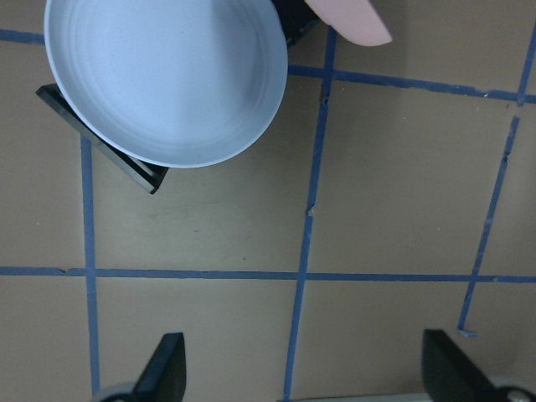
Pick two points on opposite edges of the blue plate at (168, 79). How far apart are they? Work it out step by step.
Actual span ≈ 18.7 cm
Edges: (58, 83), (285, 83)
Span in pixels = 285 - 58 = 227 px
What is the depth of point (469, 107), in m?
0.457
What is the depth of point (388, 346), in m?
0.562
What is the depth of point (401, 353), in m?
0.572
